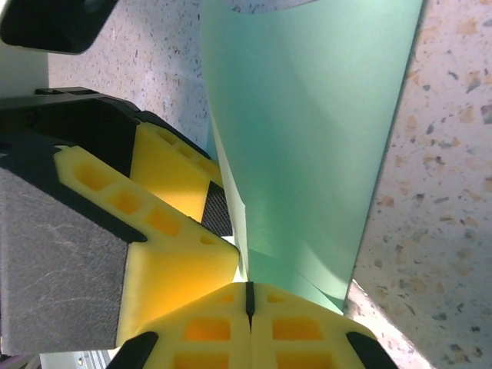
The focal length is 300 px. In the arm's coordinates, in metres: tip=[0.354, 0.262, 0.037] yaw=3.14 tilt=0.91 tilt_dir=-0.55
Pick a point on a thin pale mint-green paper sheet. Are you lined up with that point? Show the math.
Thin pale mint-green paper sheet: pixel (303, 80)
Spot straight below the gripper: (309, 277)
Offset right in the picture ≈ -0.001 m
Offset up in the picture ≈ 0.073 m
Picture right, in the arm's axes = (cos(yaw), sin(yaw)) = (cos(3.14), sin(3.14)) = (-1.000, 0.002)
Picture up, in the arm's axes = (-sin(yaw), cos(yaw)) = (-0.002, -1.000)
Move = offset right × picture right + offset up × picture up = -0.001 × (-1.000, 0.002) + 0.073 × (-0.002, -1.000) = (0.001, -0.073) m
Target = tip + move = (0.354, 0.262) + (0.001, -0.073) = (0.355, 0.189) m
Length of the move = √(0.001² + (-0.073)²) = 0.073 m
Lined up (within 0.02 m)? 0.073 ≥ 0.02, so no
